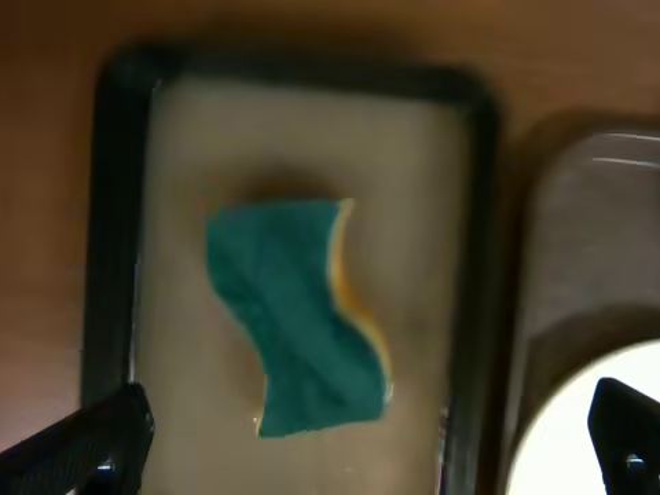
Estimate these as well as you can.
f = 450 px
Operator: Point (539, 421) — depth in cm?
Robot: 24.4
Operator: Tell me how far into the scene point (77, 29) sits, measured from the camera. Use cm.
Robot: 25.4
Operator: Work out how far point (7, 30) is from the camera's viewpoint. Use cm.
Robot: 25.6
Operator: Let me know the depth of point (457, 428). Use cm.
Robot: 24.6
